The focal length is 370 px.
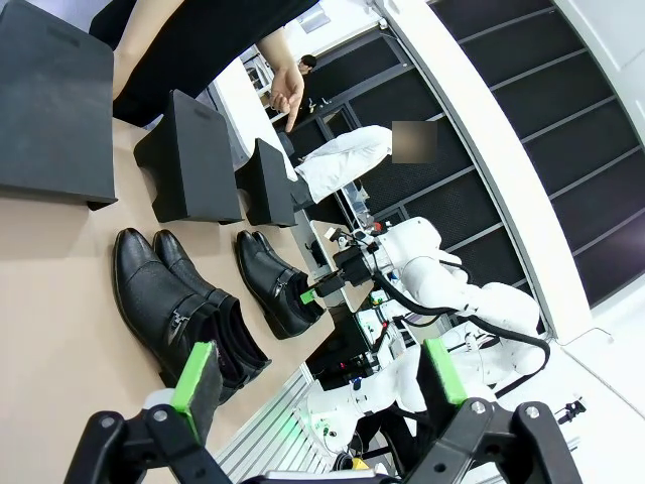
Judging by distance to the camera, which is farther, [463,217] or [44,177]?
[463,217]

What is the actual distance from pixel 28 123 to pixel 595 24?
16.219 ft

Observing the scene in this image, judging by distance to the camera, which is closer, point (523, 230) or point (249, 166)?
point (249, 166)

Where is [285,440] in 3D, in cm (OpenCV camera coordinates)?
(-9.7, 51.2, 87.9)

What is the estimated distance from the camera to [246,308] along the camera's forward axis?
755mm

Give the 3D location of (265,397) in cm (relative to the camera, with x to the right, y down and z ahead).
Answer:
(-10.8, 28.6, 65.1)

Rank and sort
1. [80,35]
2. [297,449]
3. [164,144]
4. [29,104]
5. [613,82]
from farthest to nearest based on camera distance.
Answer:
[613,82] → [297,449] → [164,144] → [80,35] → [29,104]

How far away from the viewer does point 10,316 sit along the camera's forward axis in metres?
0.268

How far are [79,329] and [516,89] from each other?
4557 millimetres

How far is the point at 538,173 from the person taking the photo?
3.562 metres

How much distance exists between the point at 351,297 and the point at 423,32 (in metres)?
3.477

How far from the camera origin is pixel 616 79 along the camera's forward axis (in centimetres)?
294.0

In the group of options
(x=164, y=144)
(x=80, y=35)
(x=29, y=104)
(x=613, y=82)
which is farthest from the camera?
(x=613, y=82)

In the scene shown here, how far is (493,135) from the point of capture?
3.649 metres

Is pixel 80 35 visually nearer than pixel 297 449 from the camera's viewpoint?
Yes

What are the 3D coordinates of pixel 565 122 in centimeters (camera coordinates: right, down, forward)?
(283.7, -145.4, 341.8)

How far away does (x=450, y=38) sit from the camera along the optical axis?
12.152ft

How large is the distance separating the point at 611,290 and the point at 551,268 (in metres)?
0.909

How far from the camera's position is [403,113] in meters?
4.094

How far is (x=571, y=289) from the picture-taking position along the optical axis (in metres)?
3.429

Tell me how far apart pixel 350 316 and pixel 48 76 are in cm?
187.2

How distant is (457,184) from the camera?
4000mm

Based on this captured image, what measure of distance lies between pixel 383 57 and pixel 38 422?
4.701m
